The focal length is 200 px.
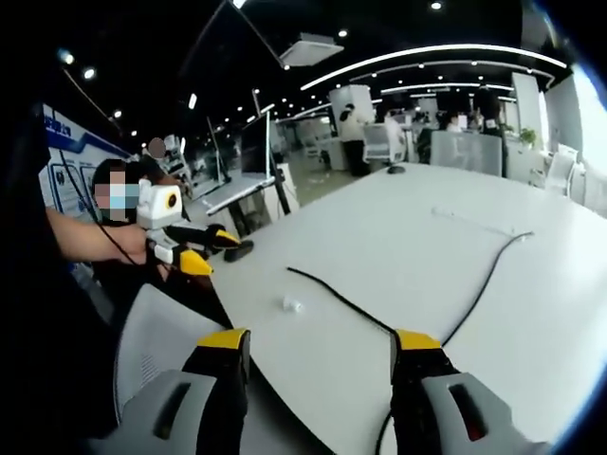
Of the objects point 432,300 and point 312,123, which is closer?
point 432,300

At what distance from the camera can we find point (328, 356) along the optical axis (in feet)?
0.82

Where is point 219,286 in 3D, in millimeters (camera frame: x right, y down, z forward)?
(-233, 127, 456)

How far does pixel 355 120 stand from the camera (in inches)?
123.22

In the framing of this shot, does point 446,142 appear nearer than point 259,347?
No

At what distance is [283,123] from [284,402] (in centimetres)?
562.1

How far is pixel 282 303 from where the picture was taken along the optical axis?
1.204 ft

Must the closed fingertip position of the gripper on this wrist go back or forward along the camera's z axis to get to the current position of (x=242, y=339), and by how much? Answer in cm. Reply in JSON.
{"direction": "back", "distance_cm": 3.9}

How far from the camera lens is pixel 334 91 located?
412.1 cm

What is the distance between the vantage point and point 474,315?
0.22 meters

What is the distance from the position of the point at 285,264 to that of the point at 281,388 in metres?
0.30

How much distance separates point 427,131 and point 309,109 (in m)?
3.71

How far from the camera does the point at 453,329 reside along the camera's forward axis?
0.22 meters

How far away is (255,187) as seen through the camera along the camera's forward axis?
64.2 centimetres

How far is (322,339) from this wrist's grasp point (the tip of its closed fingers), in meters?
0.18

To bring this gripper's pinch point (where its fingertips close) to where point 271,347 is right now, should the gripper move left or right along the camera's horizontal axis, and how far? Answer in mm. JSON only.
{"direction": "left", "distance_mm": 70}

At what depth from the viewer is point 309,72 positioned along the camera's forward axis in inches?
140.02

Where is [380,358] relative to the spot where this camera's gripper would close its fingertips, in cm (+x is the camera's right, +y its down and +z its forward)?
(8.9, 10.6, 10.2)

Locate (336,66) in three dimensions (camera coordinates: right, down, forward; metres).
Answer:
(0.552, -3.958, 3.433)

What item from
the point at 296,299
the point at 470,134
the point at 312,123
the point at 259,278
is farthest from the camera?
the point at 312,123

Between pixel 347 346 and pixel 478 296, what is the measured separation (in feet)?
0.80

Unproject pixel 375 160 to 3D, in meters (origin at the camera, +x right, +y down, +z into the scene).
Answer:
(0.897, -1.082, 2.645)

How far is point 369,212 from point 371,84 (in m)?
5.53

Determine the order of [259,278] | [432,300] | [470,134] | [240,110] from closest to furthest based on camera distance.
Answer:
[432,300], [259,278], [470,134], [240,110]

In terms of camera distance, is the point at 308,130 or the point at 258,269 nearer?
the point at 258,269

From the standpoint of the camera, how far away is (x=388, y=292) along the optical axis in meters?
0.33

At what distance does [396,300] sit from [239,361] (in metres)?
0.30
